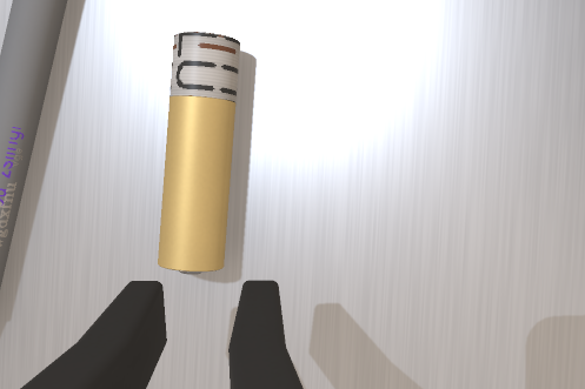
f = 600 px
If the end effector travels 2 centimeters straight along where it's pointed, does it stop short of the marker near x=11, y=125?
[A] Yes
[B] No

[A]

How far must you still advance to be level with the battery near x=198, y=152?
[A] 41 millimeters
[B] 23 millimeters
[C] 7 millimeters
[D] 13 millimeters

[B]

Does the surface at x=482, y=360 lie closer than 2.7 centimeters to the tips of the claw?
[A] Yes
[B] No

[B]

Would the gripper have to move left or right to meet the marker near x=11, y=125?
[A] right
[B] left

[B]

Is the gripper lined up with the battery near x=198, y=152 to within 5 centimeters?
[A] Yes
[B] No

[A]

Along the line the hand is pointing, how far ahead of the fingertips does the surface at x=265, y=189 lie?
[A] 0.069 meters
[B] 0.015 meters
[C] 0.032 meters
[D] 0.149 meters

[C]

